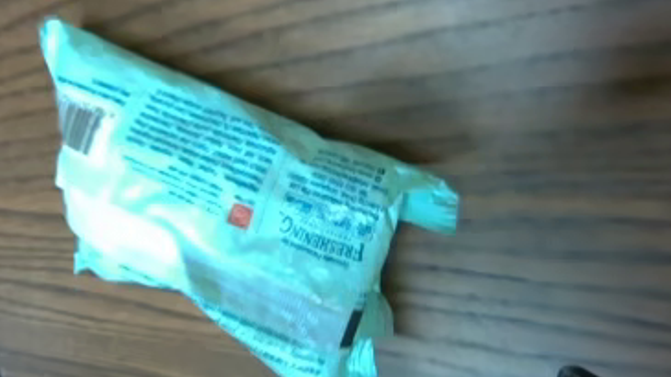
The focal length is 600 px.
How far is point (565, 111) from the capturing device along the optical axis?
0.475ft

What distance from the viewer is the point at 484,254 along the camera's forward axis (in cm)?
16.2

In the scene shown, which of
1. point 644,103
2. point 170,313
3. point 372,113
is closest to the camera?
point 644,103

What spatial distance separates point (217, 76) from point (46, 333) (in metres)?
0.14

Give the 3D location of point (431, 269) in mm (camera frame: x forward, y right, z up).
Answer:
(168, 26, -22)

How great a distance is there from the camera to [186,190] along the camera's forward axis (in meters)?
0.14

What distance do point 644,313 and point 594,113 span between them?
0.168 feet

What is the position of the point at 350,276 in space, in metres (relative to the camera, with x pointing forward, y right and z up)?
(0.144, 0.003, -0.021)

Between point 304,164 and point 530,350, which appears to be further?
point 530,350

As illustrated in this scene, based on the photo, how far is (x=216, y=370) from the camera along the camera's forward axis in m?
0.21

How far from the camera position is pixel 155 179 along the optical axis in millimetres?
147

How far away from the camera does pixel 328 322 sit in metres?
0.15

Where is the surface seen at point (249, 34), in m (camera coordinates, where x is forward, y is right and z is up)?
(0.165, -0.025, 0.043)

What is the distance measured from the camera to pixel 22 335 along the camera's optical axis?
0.790 ft

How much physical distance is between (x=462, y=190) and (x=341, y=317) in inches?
1.80

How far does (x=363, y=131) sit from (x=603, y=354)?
84 mm

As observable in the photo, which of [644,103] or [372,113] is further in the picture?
[372,113]

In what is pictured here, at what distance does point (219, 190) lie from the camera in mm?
144

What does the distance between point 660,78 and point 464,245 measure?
0.06m

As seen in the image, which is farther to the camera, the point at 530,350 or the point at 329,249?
the point at 530,350

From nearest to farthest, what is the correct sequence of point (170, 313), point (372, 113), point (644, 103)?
point (644, 103) → point (372, 113) → point (170, 313)

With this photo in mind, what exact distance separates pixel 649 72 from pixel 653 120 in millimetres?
11

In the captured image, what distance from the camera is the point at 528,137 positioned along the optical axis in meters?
0.15
